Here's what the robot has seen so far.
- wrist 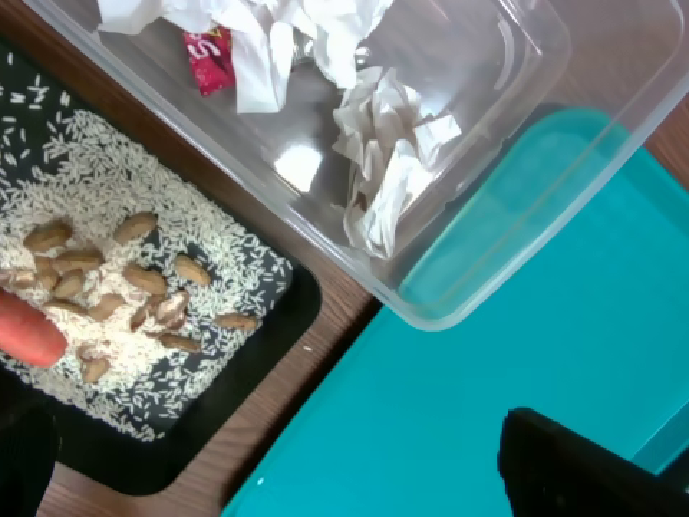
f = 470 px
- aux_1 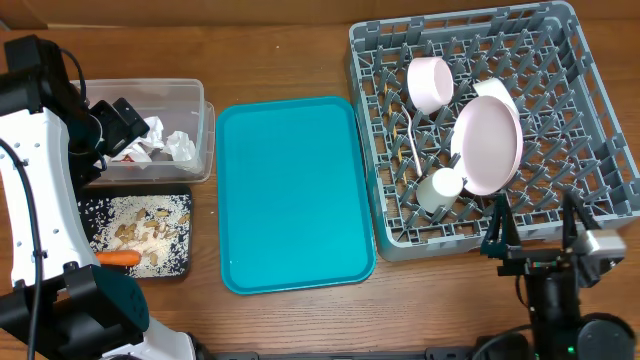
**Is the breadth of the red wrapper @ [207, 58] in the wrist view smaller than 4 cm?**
yes

